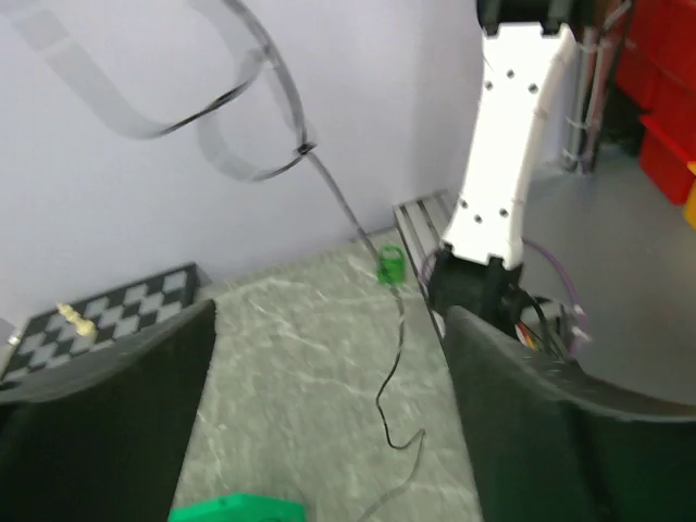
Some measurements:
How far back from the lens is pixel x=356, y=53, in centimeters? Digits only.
55.0
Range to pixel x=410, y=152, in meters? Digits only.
0.659
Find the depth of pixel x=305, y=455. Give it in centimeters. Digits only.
45.9
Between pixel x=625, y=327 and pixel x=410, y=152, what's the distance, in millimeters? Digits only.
374
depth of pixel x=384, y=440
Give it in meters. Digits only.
0.448
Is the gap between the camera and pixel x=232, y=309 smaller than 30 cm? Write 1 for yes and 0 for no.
0
